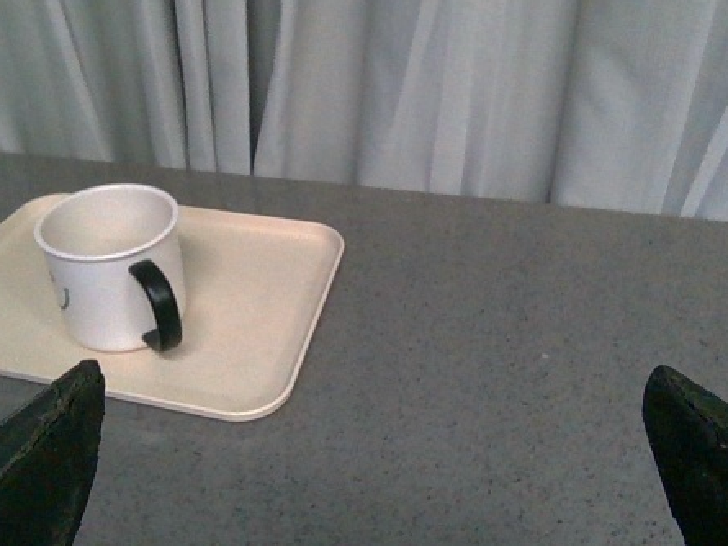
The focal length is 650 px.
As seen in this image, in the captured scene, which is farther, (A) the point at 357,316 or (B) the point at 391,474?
(A) the point at 357,316

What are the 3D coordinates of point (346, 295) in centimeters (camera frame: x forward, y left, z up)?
(52.0, 1.5, -1.7)

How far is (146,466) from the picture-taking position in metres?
0.378

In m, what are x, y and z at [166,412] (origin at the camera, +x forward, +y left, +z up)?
(0.412, 0.126, -0.089)

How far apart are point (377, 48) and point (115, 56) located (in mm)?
279

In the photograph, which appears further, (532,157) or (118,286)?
(532,157)

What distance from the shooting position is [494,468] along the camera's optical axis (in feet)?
1.274

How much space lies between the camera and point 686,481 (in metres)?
0.093

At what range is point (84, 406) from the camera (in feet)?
0.294

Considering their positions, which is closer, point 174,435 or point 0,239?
point 174,435

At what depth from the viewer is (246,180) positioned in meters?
0.679

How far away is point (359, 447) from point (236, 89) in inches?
15.04

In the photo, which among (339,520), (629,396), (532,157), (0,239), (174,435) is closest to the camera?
(339,520)

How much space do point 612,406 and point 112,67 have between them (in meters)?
0.565

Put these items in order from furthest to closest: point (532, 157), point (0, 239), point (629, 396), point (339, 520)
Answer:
point (532, 157), point (0, 239), point (629, 396), point (339, 520)

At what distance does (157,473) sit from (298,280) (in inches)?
7.98

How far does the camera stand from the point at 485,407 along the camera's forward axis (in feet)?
1.401

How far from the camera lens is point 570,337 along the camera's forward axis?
0.486 meters

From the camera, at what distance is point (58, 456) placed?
8.2 cm

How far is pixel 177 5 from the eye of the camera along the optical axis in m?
0.577

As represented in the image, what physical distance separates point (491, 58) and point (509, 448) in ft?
1.104

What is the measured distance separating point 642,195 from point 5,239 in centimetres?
58.3

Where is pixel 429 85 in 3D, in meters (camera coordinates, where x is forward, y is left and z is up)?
(0.579, -0.058, 0.168)
